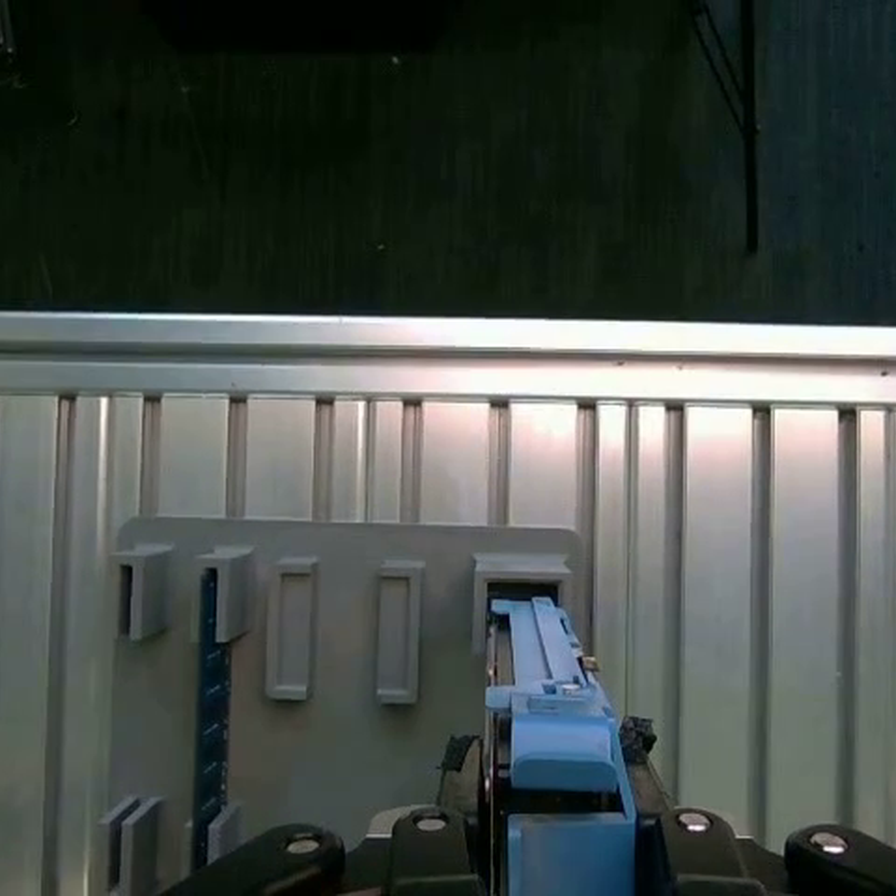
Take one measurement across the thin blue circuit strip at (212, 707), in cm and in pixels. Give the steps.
Real size ≈ 10.6 cm
Opposite edges: (208, 830), (217, 576)
Size in the image = sqrt((217 - 208)^2 + (830 - 576)^2) = 254 px
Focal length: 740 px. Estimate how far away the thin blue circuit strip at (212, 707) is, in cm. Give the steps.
Distance from the camera = focal length * real size / size in the image = 740 * 10.6 / 254 = 30.9 cm
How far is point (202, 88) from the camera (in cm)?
114.6
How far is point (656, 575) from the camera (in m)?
0.33
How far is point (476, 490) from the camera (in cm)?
33.3
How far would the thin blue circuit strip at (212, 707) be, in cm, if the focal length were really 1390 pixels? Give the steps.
Distance from the camera = focal length * real size / size in the image = 1390 * 10.6 / 254 = 58.0 cm
